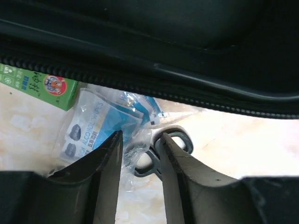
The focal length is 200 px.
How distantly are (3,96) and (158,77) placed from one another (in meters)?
0.15

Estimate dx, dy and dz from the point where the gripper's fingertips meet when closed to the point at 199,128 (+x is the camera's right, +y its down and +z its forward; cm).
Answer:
(5.0, -0.5, 2.4)

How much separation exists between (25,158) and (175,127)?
14.1 cm

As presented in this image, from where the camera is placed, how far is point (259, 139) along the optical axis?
7.13 inches

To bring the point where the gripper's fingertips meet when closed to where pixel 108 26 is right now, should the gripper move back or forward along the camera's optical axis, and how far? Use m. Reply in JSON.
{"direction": "back", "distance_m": 0.027}

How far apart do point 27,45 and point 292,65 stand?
0.10 metres

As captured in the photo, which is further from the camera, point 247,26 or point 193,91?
point 247,26

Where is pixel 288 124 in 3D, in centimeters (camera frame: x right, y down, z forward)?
(11.7, 1.1, 17.5)

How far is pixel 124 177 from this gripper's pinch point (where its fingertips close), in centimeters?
6.5

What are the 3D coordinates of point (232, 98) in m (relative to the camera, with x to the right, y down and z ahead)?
(0.028, -0.005, 0.069)

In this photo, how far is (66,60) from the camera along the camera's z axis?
6.0cm

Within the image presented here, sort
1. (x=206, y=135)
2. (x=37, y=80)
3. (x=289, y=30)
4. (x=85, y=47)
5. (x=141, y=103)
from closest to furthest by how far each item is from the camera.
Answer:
(x=85, y=47), (x=289, y=30), (x=37, y=80), (x=141, y=103), (x=206, y=135)

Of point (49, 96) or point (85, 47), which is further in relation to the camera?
point (49, 96)

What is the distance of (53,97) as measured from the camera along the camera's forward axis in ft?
0.45

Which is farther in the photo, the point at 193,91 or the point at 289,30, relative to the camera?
the point at 289,30

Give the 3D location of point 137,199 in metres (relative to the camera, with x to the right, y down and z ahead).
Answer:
(-0.013, 0.092, 0.210)

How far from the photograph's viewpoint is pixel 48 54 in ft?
0.19

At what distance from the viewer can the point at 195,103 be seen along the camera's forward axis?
6.5 cm

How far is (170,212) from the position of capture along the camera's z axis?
89 millimetres

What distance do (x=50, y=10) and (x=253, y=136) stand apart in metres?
0.18

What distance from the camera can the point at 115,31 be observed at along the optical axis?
120 mm

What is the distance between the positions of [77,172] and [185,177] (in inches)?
1.58

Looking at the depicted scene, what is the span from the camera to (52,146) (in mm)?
176

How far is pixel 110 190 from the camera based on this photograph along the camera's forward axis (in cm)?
8.7

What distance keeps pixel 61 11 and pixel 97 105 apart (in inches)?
2.68

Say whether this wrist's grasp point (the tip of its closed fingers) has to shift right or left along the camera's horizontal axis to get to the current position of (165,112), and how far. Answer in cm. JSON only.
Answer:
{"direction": "right", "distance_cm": 2.0}

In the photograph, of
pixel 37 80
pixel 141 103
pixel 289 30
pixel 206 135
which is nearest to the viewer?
pixel 289 30
